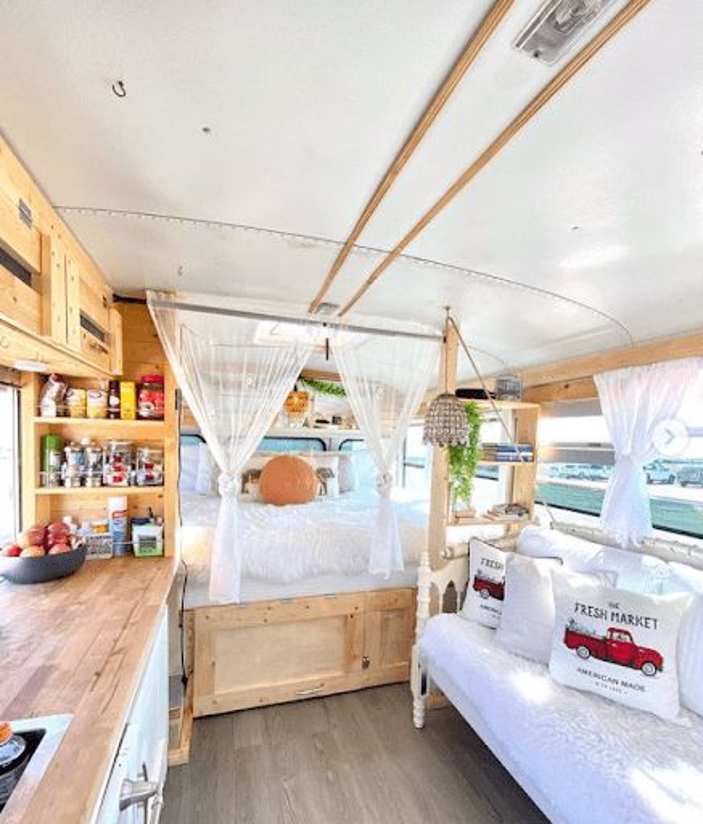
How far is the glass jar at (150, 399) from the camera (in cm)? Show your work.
Opposite edges: (150, 374), (150, 420)
Actual span ≈ 23.4 cm
Span in the image = 420 − 374 = 46 px
Focal length ≈ 390 px
Distance = focal length × actual span / span in the image = 390 × 23.4 / 46 = 198.4 cm
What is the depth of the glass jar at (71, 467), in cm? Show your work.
Opposite edges: (74, 441), (72, 488)
Actual span ≈ 22.4 cm
Span in the image = √((74 − 72)² + (488 − 441)²) = 47 px
Distance = focal length × actual span / span in the image = 390 × 22.4 / 47 = 185.9 cm
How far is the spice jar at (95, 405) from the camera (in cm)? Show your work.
Opposite edges: (96, 388), (96, 419)
Actual span ≈ 14.7 cm
Span in the image = 419 − 388 = 31 px
Distance = focal length × actual span / span in the image = 390 × 14.7 / 31 = 184.9 cm
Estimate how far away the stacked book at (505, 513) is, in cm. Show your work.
Opposite edges: (486, 513), (530, 513)
Actual span ≈ 29.9 cm
Span in the image = 530 − 486 = 44 px
Distance = focal length × actual span / span in the image = 390 × 29.9 / 44 = 265.0 cm
